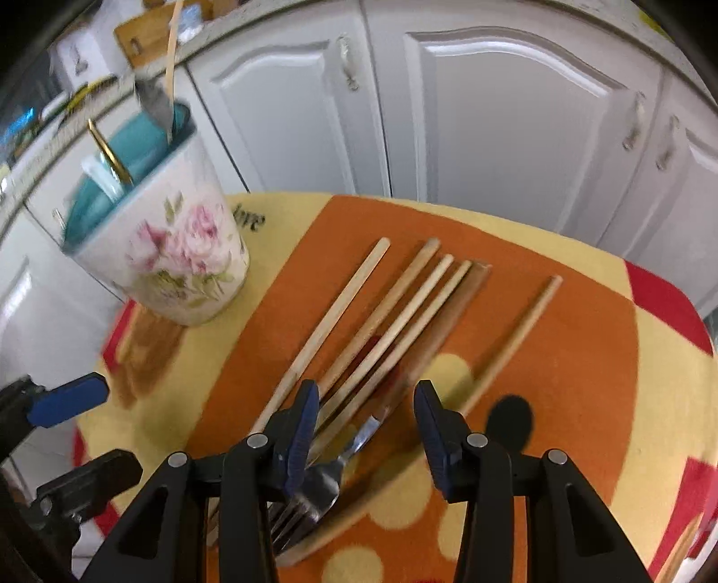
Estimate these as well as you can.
[request] The spot at (562, 271) closer than the spot at (491, 380)? Reply YES or NO.
[reply] NO.
[request] The spot at (267, 139) is how far from the camera? A rough figure will do. Write numbers in words.
[reply] Fifty-two centimetres.
[request] camera to the spot at (159, 167) distance pls
A rough figure will do. Write numbers in words.
[reply] Nine centimetres.
[request] checking depth order, the spot at (443, 370) or the spot at (511, 151) nearer the camera?
[reply] The spot at (443, 370).
[request] In the actual world, the spot at (552, 384) is how far from the spot at (443, 370)? A rough figure will do. Write numbers in words.
[reply] Seven centimetres.
[request] how far the spot at (491, 380) from the spot at (267, 139)
A rough figure will do. Write numbers in words.
[reply] Sixty-seven centimetres.
[request] How far off is the spot at (552, 384) from whoever took this picture? A rough figure will do. Write numbers in words.
[reply] Twelve centimetres.
